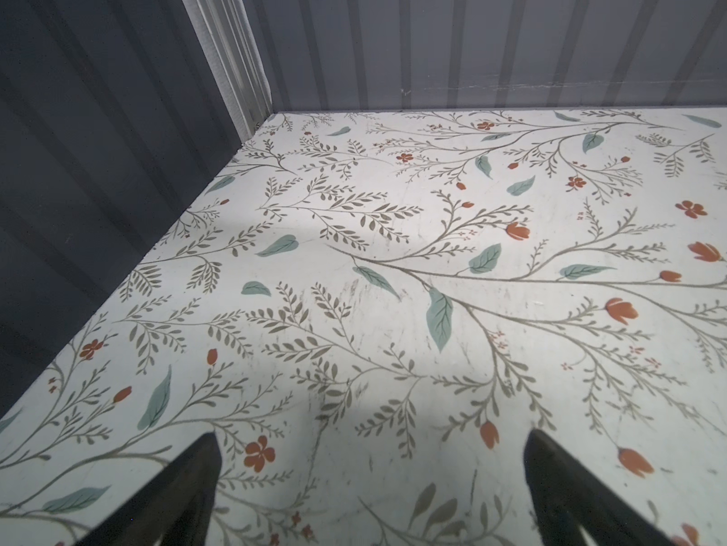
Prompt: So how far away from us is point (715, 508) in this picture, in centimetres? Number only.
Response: 11.2

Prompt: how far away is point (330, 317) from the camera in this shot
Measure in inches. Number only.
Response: 7.5

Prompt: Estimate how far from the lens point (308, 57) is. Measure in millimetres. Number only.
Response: 385

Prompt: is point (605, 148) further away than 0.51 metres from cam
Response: no

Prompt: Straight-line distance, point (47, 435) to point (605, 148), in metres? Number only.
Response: 0.429

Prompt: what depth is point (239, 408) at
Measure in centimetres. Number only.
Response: 16.2

